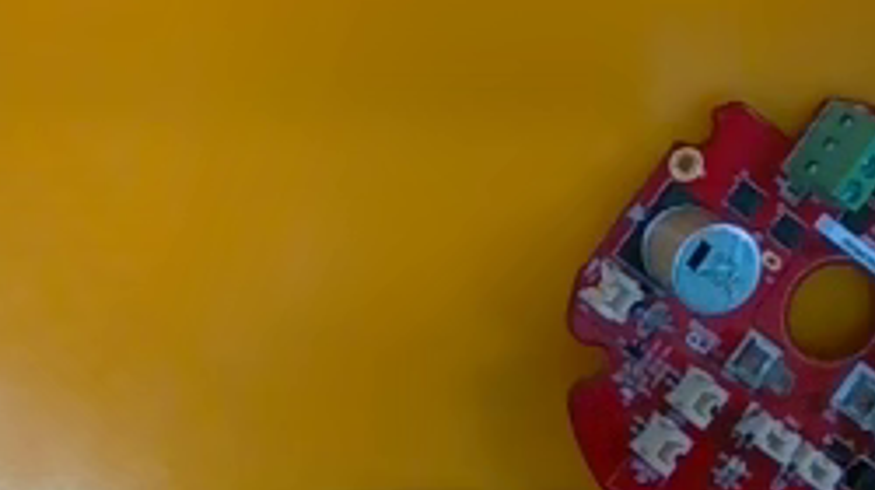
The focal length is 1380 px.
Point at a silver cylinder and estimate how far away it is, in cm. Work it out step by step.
Position in the image: (708, 267)
Opposite edges: (655, 217), (748, 297)
Apparent size = √((748 − 655)² + (297 − 217)²) = 123 px
True size ≈ 2.0 cm
Depth = focal length × true size / apparent size = 1380 × 2.0 / 123 = 22.4 cm
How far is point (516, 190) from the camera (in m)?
0.252
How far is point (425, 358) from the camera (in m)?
0.261
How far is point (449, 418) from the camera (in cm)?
26.5
